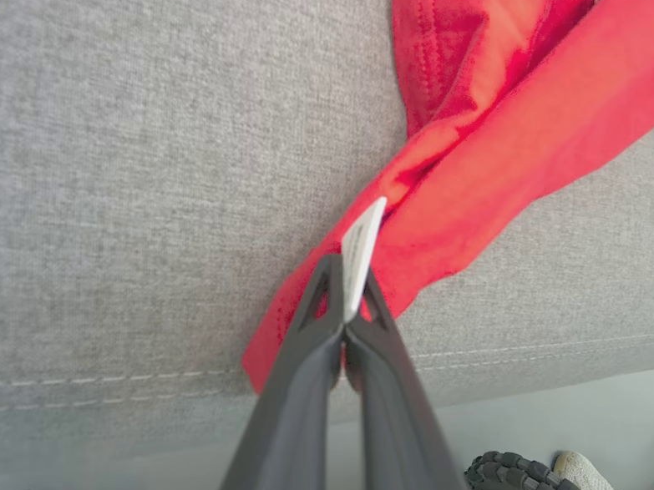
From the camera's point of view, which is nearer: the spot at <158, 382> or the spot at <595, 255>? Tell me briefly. Going with the spot at <158, 382>.
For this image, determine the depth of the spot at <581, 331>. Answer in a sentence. The spot at <581, 331> sits about 19.9 cm away.
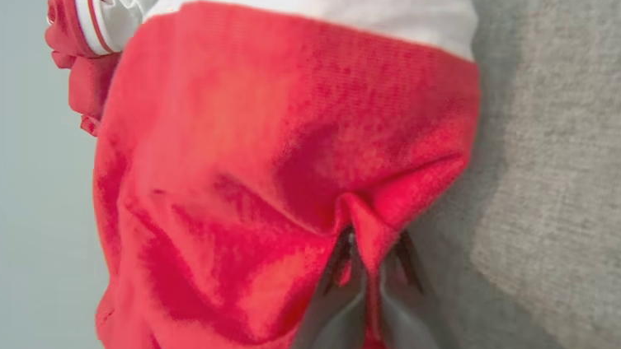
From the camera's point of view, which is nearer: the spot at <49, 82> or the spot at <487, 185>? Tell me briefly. Going with the spot at <487, 185>.
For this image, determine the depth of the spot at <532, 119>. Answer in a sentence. The spot at <532, 119> sits about 8.0 cm away.
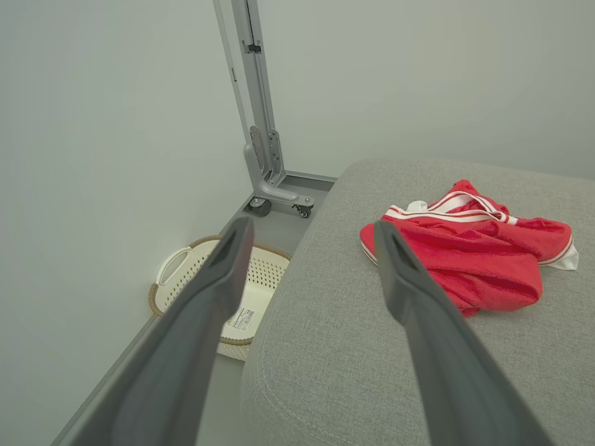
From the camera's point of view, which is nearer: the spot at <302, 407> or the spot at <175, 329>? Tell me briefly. Going with the spot at <175, 329>.
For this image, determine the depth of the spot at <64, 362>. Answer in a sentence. The spot at <64, 362> sits about 50.2 cm away.
